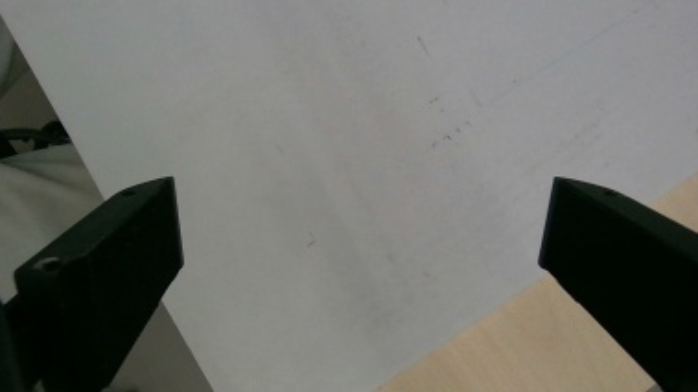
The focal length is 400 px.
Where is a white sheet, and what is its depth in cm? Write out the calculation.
Location: (358, 227)
Edge pixels: (91, 171), (695, 171)
Span in the image = 695 − 91 = 604 px
Actual span ≈ 42.5 cm
Distance = focal length × actual span / span in the image = 400 × 42.5 / 604 = 28.1 cm
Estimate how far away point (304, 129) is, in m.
0.271
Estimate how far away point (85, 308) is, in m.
0.063
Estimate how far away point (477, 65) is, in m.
0.286
